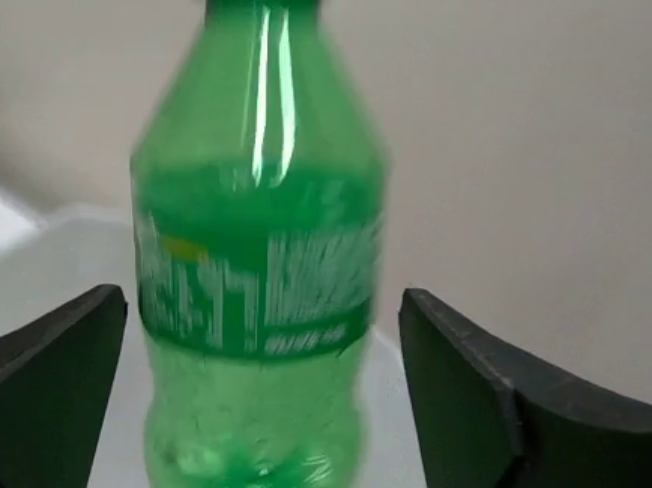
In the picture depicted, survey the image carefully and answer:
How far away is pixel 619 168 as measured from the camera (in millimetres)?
434

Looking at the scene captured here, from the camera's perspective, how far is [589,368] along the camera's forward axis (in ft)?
1.771

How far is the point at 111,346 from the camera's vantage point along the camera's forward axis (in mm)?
141

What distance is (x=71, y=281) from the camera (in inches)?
10.73

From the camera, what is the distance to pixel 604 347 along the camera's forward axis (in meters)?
0.523

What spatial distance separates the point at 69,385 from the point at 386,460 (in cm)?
21.6

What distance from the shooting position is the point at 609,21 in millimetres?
386

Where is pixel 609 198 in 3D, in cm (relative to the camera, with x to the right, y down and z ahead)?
(20.8, -3.4, 45.0)

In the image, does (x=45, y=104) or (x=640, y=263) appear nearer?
(x=640, y=263)

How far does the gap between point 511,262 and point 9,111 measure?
54.5 centimetres

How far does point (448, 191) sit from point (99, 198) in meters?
0.381

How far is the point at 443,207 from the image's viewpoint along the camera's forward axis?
0.504 meters

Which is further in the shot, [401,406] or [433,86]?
[433,86]

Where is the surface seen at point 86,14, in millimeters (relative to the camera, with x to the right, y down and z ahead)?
(-218, -209, 516)

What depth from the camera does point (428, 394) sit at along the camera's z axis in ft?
0.400

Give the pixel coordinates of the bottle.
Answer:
(262,244)

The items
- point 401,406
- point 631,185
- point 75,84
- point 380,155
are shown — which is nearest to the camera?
point 401,406

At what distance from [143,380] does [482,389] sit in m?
0.288
